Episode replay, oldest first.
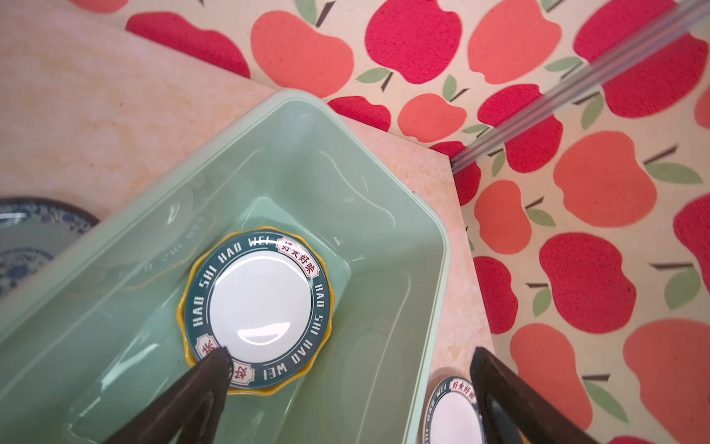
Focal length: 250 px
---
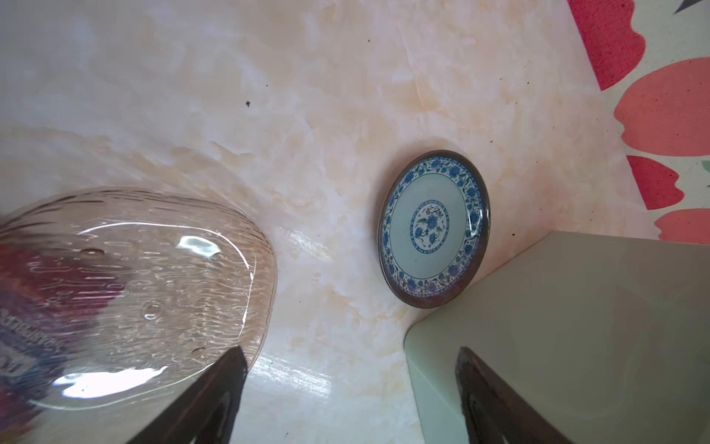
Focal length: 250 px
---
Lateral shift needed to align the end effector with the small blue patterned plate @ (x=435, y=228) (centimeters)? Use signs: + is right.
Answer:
+9.6
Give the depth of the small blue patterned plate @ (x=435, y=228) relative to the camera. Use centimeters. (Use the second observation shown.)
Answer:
27.1
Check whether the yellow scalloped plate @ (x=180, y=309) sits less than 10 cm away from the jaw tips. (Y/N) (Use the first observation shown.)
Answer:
N
